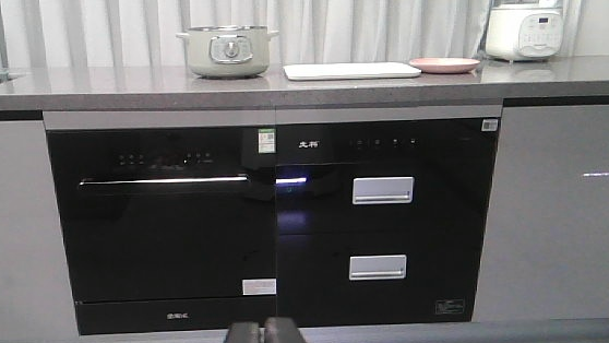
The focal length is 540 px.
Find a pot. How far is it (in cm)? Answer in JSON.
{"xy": [233, 51], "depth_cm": 150.8}
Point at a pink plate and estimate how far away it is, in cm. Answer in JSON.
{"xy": [441, 66], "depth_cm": 155.1}
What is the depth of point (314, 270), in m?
1.58
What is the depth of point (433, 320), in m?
1.66
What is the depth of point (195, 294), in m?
1.58
